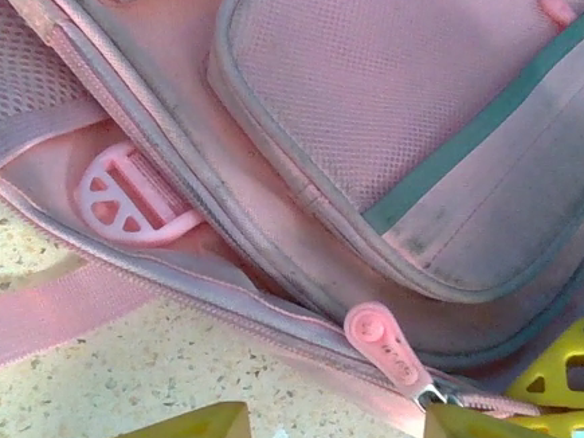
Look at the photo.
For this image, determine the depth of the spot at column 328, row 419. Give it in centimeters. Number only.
24.1
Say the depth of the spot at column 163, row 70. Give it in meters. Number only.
0.172
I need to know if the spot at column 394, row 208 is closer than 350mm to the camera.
Yes.
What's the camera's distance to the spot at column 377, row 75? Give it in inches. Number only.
7.8
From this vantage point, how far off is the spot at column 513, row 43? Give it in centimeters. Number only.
23.6
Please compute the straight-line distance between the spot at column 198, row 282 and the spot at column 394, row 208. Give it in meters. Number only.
0.069
